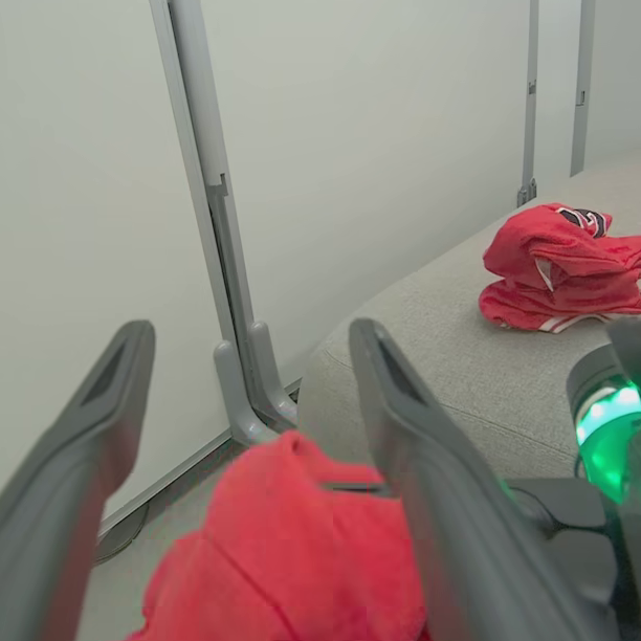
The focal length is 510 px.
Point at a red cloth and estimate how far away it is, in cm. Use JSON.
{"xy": [571, 269], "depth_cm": 43.5}
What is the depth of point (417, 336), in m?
0.542
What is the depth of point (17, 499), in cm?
6.8
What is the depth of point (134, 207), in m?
0.685
